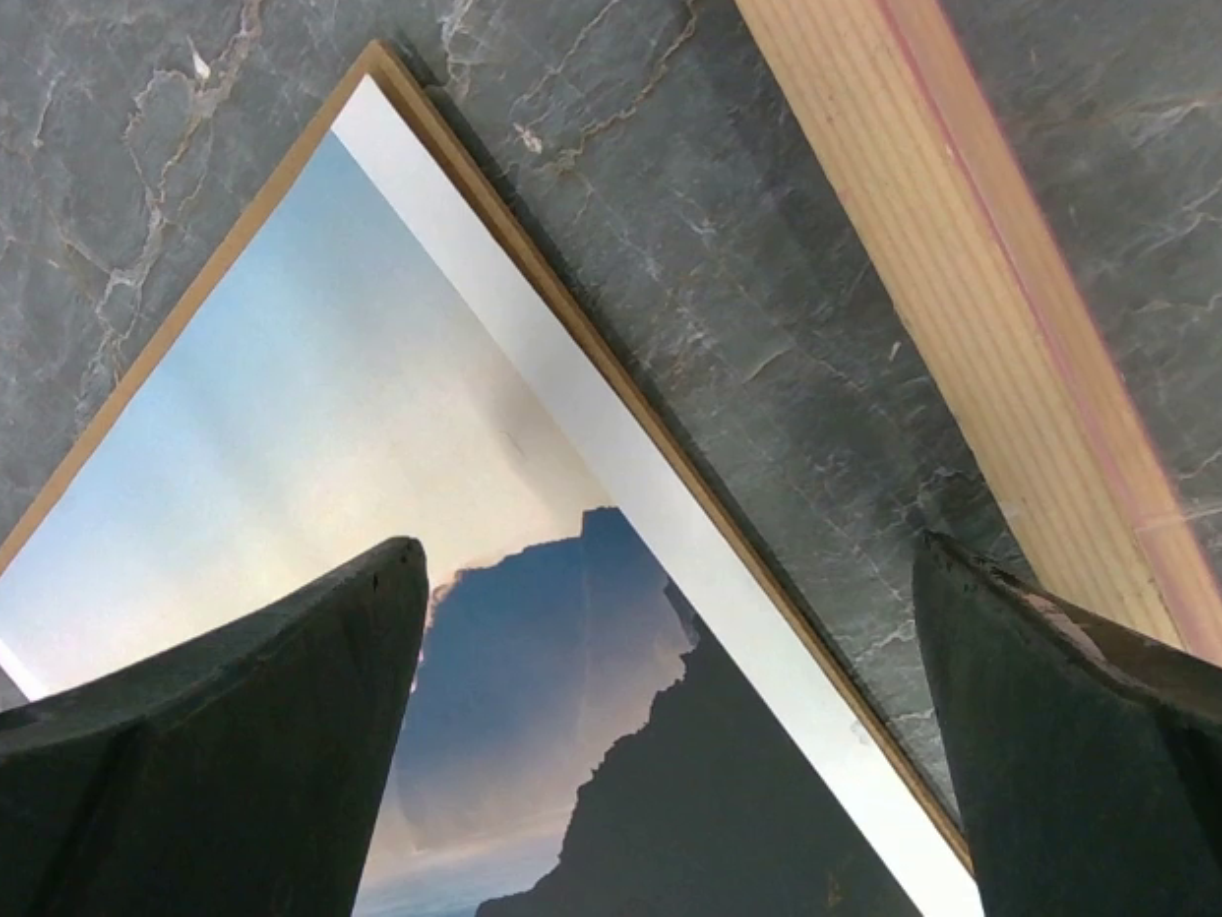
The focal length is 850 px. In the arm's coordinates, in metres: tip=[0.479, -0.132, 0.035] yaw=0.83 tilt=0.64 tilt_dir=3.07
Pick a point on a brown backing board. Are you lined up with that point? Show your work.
Brown backing board: pixel (376, 65)
Spot straight below the gripper: (703, 514)
Error right in the image ≈ -0.062 m
Error up in the image ≈ 0.079 m
Image right, in the arm's axes = (cos(yaw), sin(yaw)) = (cos(0.83), sin(0.83)) = (0.675, 0.738)
Image up, in the arm's axes = (-sin(yaw), cos(yaw)) = (-0.738, 0.675)
Move = error right * image right + error up * image up = -0.062 * (0.675, 0.738) + 0.079 * (-0.738, 0.675) = (-0.100, 0.008) m
New position = tip + move = (0.479, -0.132) + (-0.100, 0.008) = (0.379, -0.124) m
Length of the move = sqrt((-0.100)^2 + 0.008^2) = 0.100 m
Lined up (within 0.02 m)? 0.100 >= 0.02, so no
